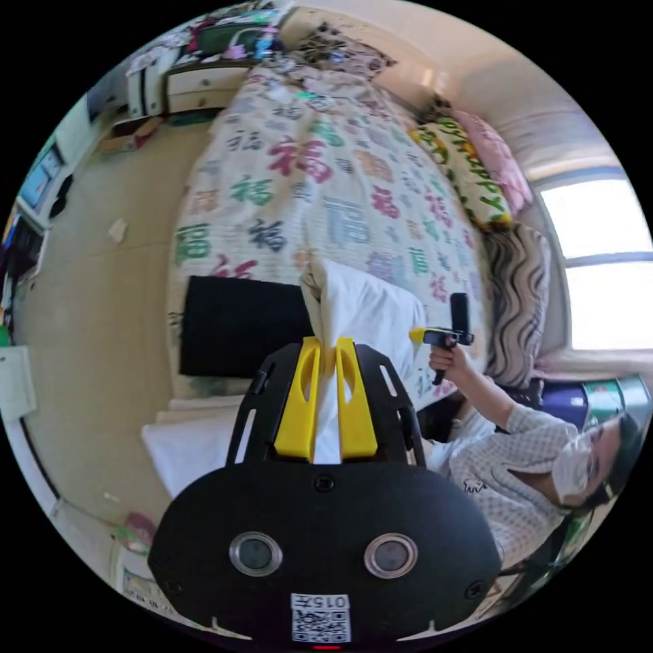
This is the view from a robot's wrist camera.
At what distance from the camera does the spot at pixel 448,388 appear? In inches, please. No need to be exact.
About 27 in.

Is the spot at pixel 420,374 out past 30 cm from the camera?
Yep.

